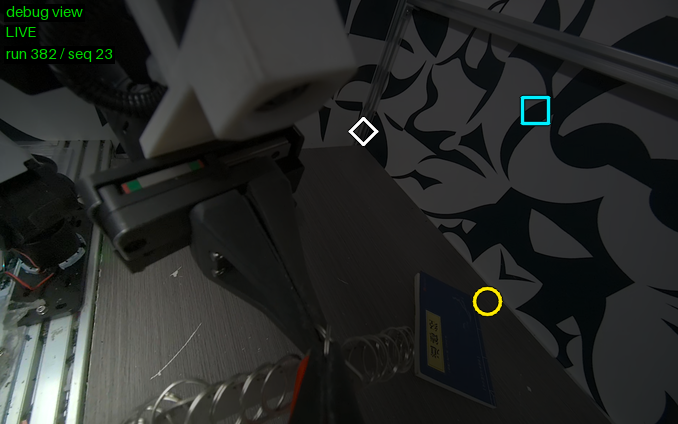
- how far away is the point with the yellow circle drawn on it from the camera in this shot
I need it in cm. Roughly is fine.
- 54 centimeters
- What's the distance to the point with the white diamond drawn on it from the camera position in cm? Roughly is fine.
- 89 centimeters
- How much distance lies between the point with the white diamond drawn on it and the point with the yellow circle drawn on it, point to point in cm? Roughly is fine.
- 62 centimeters
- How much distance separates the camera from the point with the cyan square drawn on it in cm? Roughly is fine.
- 50 centimeters
